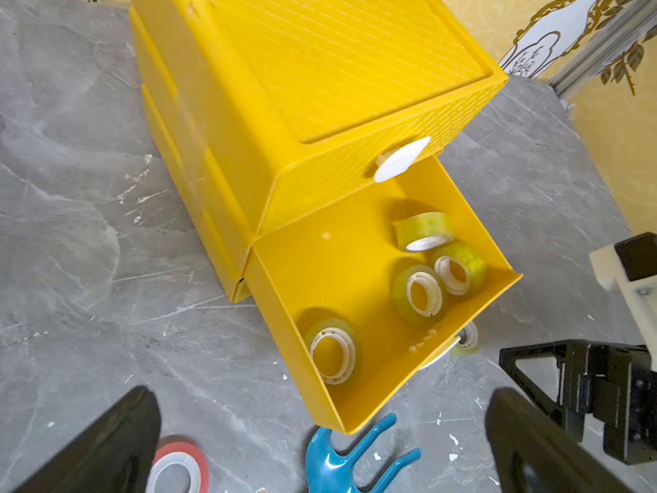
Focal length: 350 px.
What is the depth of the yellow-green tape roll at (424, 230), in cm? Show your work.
Real span ≈ 4.7 cm
Opposite edges: (397, 239), (450, 224)
Span in pixels = √((450 − 397)² + (239 − 224)²) = 55 px
Depth = focal length × real span ÷ span in pixels = 350 × 4.7 ÷ 55 = 29.9 cm
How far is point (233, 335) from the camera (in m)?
0.325
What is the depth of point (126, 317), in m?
0.305
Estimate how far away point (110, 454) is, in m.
0.080
